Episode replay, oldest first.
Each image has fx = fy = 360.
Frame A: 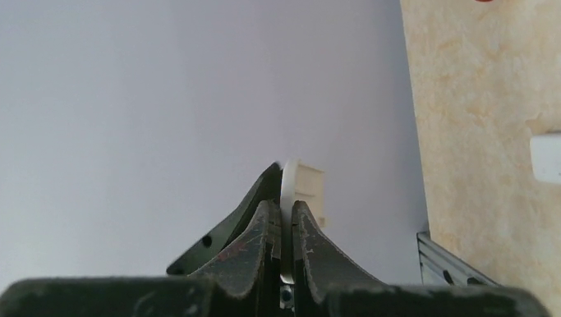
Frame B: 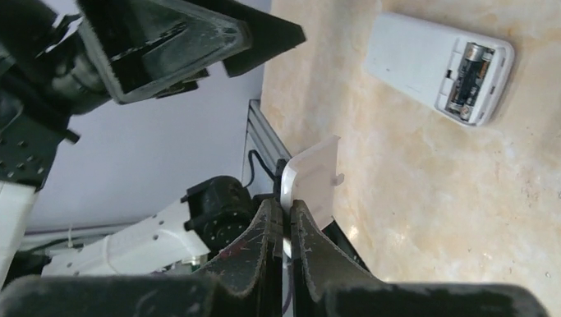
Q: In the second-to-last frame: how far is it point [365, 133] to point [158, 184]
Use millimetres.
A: From point [365, 133] to point [158, 184] it is 457 millimetres.
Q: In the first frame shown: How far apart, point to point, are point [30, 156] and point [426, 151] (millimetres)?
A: The estimated distance from point [426, 151] to point [30, 156] is 796 millimetres.
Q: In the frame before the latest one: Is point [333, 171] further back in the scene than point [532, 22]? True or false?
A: true
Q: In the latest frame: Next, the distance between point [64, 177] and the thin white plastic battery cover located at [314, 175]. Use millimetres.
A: As the crow flies, point [64, 177] to the thin white plastic battery cover located at [314, 175] is 698 millimetres.
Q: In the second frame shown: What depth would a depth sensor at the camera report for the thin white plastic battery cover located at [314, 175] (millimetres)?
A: From the lens, the thin white plastic battery cover located at [314, 175] is about 143 millimetres away.
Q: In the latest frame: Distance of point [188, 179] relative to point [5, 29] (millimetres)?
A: From point [5, 29] to point [188, 179] it is 546 millimetres.
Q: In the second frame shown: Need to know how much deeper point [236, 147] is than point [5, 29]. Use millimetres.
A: How much farther point [236, 147] is than point [5, 29] from the camera: 527 millimetres.
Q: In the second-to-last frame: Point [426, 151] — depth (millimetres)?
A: By my estimate, point [426, 151] is 688 millimetres from the camera.
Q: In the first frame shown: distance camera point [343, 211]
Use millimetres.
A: The z-distance from the camera to point [343, 211] is 787 millimetres.
